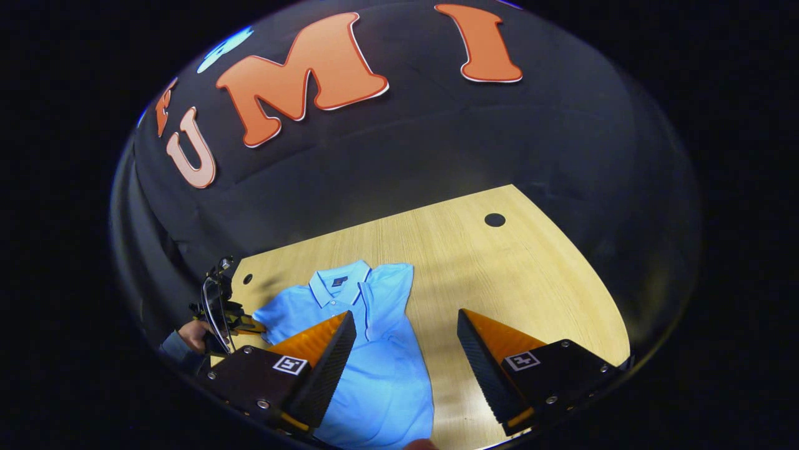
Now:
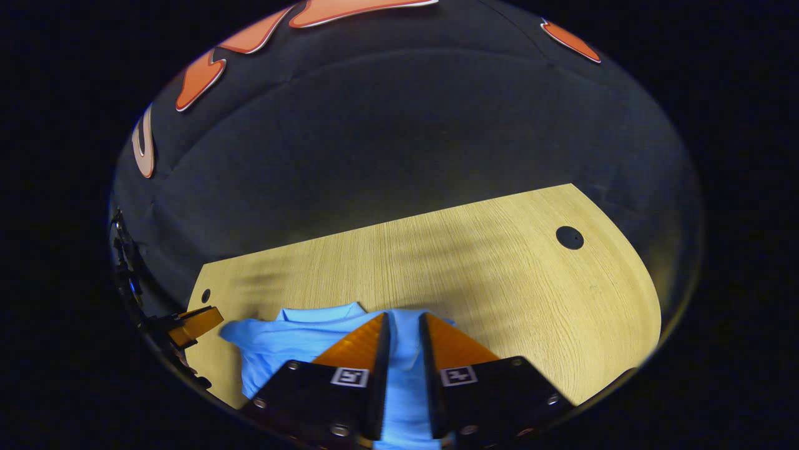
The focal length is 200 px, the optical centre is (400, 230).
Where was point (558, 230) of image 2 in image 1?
[487, 216]
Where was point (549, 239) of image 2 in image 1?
[479, 221]
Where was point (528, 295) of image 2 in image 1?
[457, 251]
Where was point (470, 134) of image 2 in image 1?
[419, 166]
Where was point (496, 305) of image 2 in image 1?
[437, 256]
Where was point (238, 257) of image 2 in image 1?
[277, 249]
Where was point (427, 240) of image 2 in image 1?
[403, 227]
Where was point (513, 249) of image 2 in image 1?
[452, 228]
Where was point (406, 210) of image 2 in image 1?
[391, 211]
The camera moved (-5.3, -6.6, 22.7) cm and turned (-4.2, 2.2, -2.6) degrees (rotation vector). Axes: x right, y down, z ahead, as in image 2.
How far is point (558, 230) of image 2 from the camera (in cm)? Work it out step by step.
Match in image 1: (487, 216)
Lens distortion: too large to triangulate
Depth ≈ 25.7 cm
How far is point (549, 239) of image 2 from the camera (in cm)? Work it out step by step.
Match in image 1: (479, 221)
Lens distortion: too large to triangulate
Depth ≈ 25.1 cm
